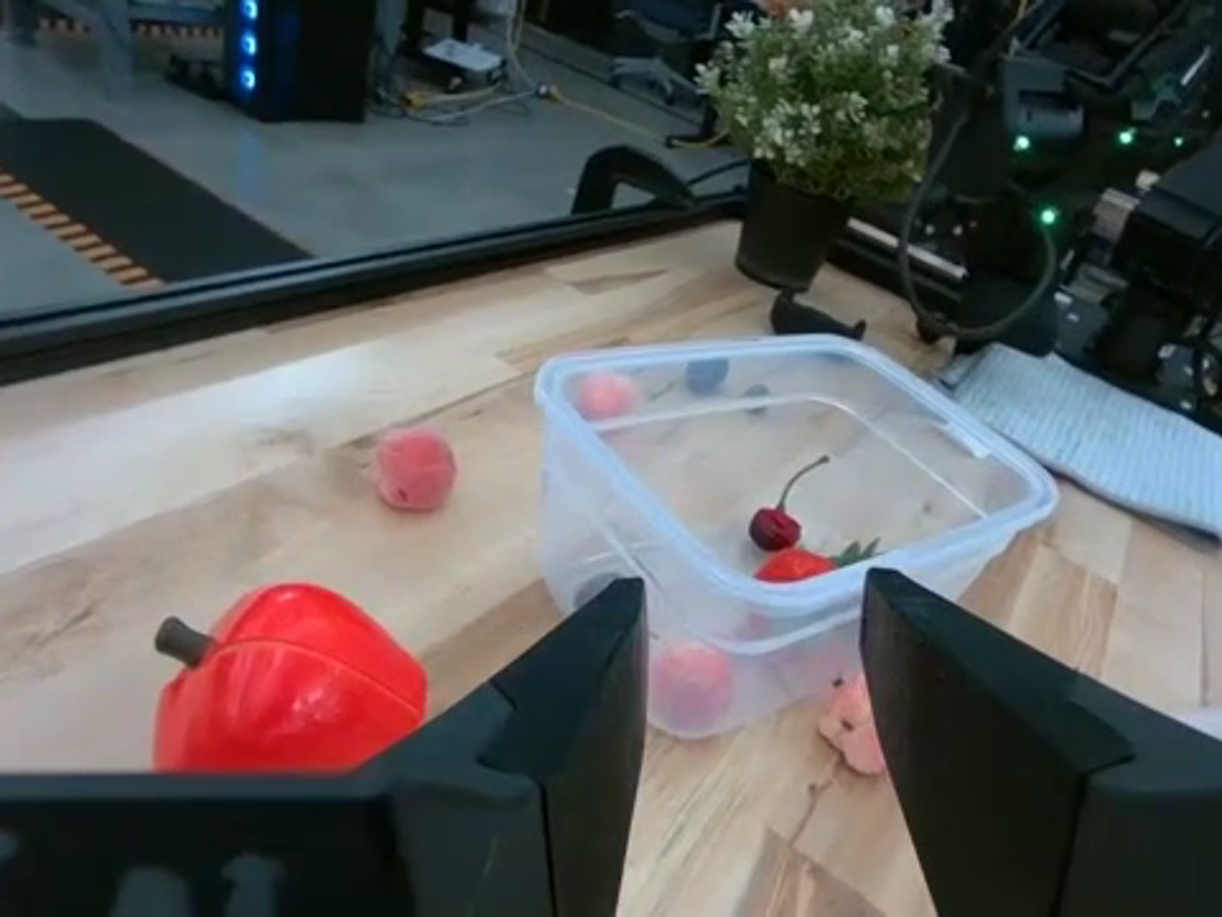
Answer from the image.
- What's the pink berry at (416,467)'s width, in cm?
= 2.9
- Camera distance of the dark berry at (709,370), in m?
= 0.306
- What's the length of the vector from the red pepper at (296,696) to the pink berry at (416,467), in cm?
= 13.3
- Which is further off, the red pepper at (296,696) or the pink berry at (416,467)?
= pink berry
